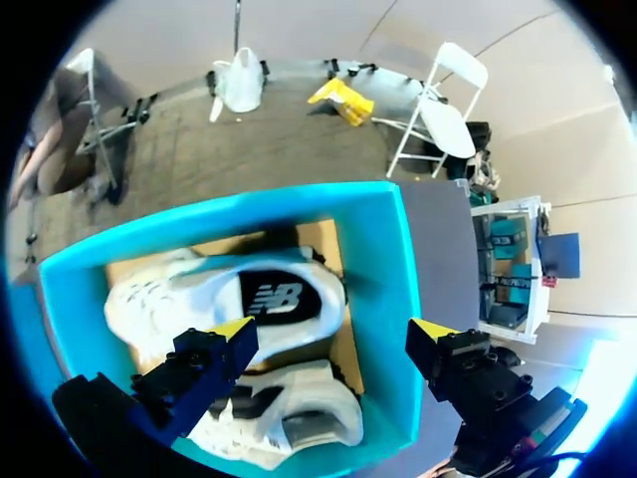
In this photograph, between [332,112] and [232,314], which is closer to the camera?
[232,314]

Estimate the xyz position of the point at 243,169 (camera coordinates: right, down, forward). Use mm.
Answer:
(-455, -382, 951)

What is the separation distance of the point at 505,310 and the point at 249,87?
1.948m

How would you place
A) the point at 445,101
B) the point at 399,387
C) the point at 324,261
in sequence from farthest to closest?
the point at 445,101, the point at 324,261, the point at 399,387

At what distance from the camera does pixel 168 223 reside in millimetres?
101

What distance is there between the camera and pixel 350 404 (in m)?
0.183

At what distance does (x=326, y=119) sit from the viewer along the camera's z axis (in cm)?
111.8

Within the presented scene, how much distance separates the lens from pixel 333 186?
134 mm

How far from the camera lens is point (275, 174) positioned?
1.005 metres

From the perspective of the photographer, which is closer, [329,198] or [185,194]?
[329,198]

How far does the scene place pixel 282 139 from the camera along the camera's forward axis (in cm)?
102.4

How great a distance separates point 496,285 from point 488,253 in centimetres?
21.4

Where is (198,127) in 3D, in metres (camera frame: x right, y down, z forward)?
(-0.757, -0.660, 0.868)

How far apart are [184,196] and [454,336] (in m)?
1.144

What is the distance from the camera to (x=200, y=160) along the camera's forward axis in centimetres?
87.5

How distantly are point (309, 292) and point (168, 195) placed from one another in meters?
1.056

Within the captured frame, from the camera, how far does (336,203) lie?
0.172 meters

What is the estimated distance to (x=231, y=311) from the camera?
0.146 m

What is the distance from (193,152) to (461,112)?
7.177 ft

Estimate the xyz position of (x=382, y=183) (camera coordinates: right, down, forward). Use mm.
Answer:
(36, -45, 146)

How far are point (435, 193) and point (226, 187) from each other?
3.073ft

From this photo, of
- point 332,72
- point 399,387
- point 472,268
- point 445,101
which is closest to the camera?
point 399,387

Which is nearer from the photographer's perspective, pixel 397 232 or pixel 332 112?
pixel 397 232
